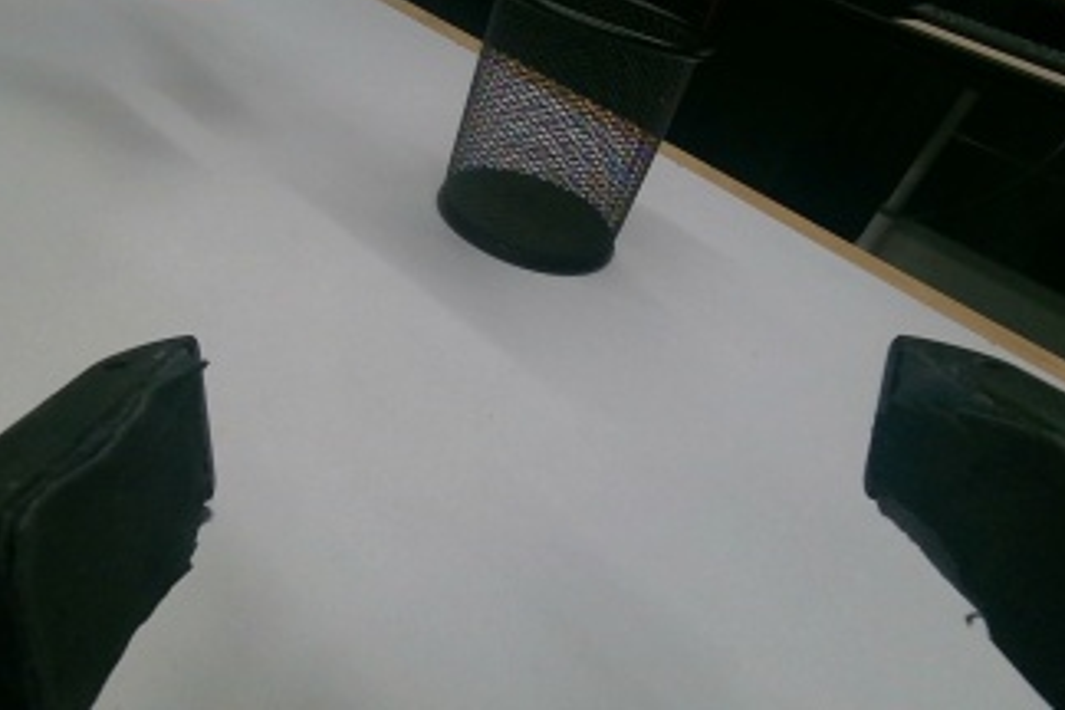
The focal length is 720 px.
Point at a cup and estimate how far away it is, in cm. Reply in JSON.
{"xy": [557, 126], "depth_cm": 26.3}
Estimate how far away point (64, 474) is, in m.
0.060
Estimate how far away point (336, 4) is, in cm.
54.0
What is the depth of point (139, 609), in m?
0.072
